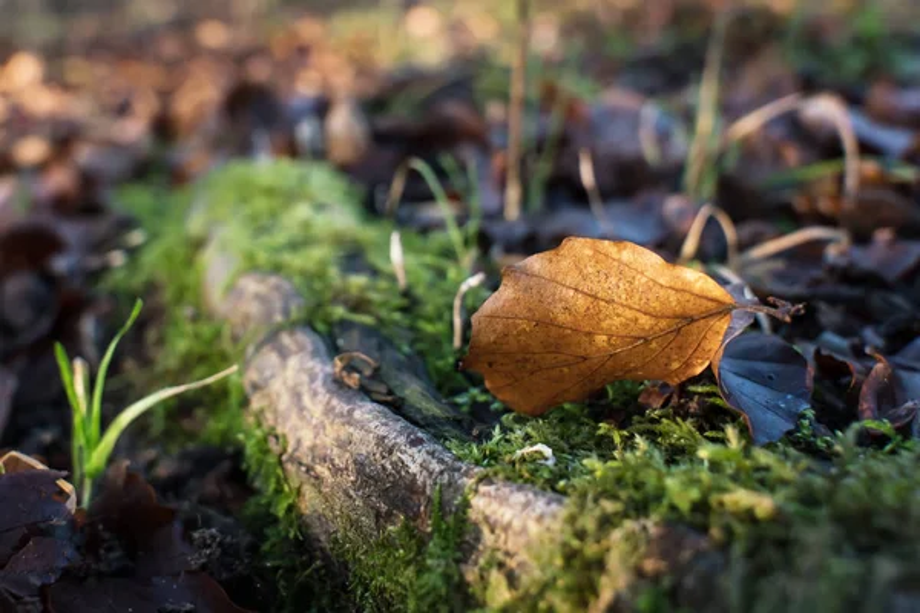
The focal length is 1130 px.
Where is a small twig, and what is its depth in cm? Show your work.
Location: (706, 108)
Edge pixels: (692, 195), (722, 11)
Span in pixels = sqrt((722 - 692)^2 + (195 - 11)^2) = 186 px
True span ≈ 8.0 cm
Depth = focal length * true span / span in pixels = 1130 * 8.0 / 186 = 48.6 cm
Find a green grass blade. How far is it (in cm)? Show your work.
Location: (137, 413)
Edge pixels: (86, 468), (235, 365)
Span in pixels = sqrt((235 - 86)^2 + (468 - 365)^2) = 181 px
True span ≈ 5.2 cm
Depth = focal length * true span / span in pixels = 1130 * 5.2 / 181 = 32.5 cm
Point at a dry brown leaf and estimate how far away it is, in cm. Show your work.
Location: (595, 324)
Edge pixels: (469, 345), (733, 302)
Span in pixels = sqrt((733 - 469)^2 + (345 - 302)^2) = 267 px
True span ≈ 6.7 cm
Depth = focal length * true span / span in pixels = 1130 * 6.7 / 267 = 28.4 cm
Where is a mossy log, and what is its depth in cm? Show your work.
Location: (361, 439)
Edge pixels: (204, 288), (526, 570)
Span in pixels = sqrt((526 - 204)^2 + (570 - 288)^2) = 428 px
True span ≈ 11.6 cm
Depth = focal length * true span / span in pixels = 1130 * 11.6 / 428 = 30.6 cm
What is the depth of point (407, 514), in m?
0.28
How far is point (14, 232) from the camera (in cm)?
49.6
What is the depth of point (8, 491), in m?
0.29
